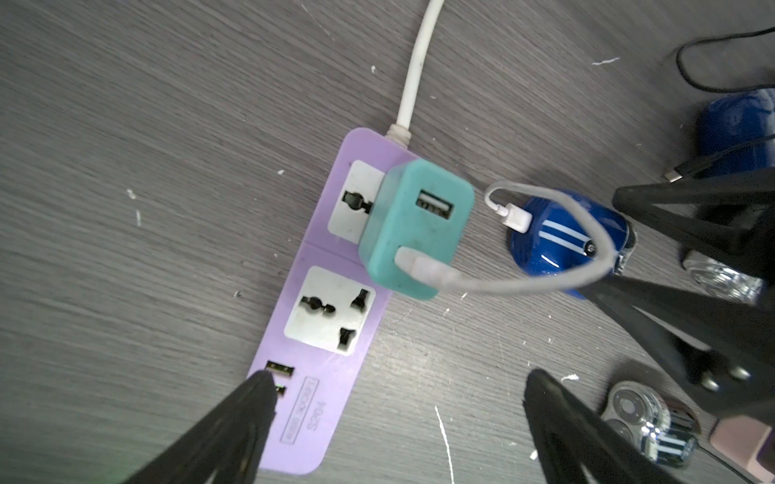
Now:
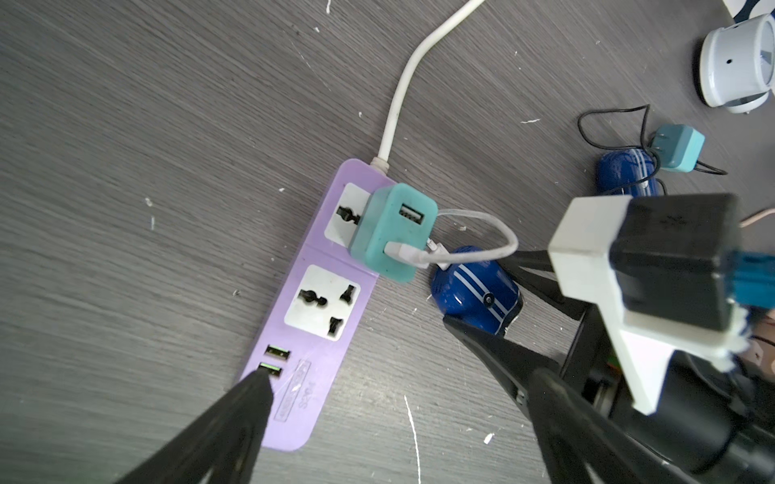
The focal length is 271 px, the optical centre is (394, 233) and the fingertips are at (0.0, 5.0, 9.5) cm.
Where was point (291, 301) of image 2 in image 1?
[291, 310]
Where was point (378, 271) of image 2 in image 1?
[387, 286]
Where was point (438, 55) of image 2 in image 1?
out of view
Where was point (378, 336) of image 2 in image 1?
[403, 341]
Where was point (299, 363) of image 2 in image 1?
[305, 380]
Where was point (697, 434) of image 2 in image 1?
out of view
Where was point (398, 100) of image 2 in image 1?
[422, 46]
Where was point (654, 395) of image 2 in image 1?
out of view
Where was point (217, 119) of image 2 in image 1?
[198, 88]
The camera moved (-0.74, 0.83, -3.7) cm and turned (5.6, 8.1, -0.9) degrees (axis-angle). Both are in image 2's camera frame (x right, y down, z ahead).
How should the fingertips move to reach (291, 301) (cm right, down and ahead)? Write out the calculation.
In image 1: (291, 310)
Lens distortion: small
Without the rotation = (291, 310) rotated by (-5.6, -8.1, 0.9) degrees = (238, 344)
Shift in x = 238 - 291 = -53 px
Pixels from centre = 238 - 394 = -156 px
Depth = (focal length · move right - pixels from centre · move ahead) / shift = (271 · (-0.74) - (-156) · (-3.7)) / (-53) = (-200.54 - 577.2) / (-53) = -777.74 / (-53) = 14.7 cm
Right of the camera ≈ -5.6 cm
Down from the camera ≈ 3.5 cm
Offset = (right, down, depth) - fingertips = (-5.6, 3.5, 14.7) - (0.0, 5.0, 9.5) = (-5.6, -1.5, 5.2) cm
If I closed now, would that point be between the fingertips? no
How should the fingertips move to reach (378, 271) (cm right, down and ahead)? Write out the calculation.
In image 1: (387, 286)
Lens distortion: small
Without the rotation = (387, 286) rotated by (-5.6, -8.1, 0.9) degrees = (346, 315)
Shift in y = 315 - 271 = 44 px
Pixels from centre = 315 - 233 = 82 px
Depth = (focal length · move down - pixels from centre · move ahead) / shift = (271 · 0.83 - 82 · (-3.7)) / 44 = (224.93 - (-303.4)) / 44 = 528.33 / 44 = 12.0 cm
Right of the camera = (x - centre x) · depth / focal length = (378 - 394) · 12.0 / 271 = -0.7 cm
Down from the camera = (y - centre y) · depth / focal length = (271 - 233) · 12.0 / 271 = 1.7 cm
Offset = (right, down, depth) - fingertips = (-0.7, 1.7, 12.0) - (0.0, 5.0, 9.5) = (-0.7, -3.3, 2.5) cm
If I closed now, would that point be between the fingertips? no
